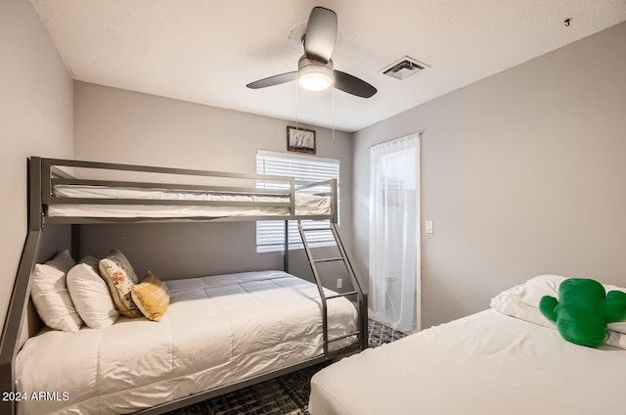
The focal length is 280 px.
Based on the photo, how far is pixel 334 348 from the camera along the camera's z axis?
2078mm

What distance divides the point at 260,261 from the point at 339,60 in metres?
2.26

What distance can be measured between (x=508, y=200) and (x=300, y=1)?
6.89ft

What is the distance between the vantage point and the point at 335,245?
151 inches

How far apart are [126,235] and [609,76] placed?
388 cm

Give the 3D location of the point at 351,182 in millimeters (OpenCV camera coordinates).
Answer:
(554, -358, 4008)

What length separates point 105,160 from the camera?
101 inches

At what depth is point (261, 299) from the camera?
2.17 meters

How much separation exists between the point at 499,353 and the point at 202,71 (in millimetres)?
2754

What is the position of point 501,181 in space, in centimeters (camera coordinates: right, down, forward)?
(156, -21, 232)

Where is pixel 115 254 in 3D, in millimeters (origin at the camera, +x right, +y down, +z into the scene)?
(-1484, 357, 2104)

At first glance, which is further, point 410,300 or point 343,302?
point 410,300

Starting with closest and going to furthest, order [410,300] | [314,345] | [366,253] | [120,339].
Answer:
[120,339] < [314,345] < [410,300] < [366,253]

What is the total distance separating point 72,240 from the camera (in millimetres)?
2443

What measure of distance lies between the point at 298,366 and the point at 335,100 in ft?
7.95

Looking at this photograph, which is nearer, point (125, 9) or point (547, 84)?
point (125, 9)

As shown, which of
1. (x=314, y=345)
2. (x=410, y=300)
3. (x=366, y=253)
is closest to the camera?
(x=314, y=345)

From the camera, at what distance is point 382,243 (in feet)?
11.1

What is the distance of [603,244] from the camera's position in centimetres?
179

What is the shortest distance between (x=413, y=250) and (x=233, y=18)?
8.61 ft

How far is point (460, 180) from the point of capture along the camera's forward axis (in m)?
2.62

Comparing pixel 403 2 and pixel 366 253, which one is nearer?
pixel 403 2

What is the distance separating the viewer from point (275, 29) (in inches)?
70.3
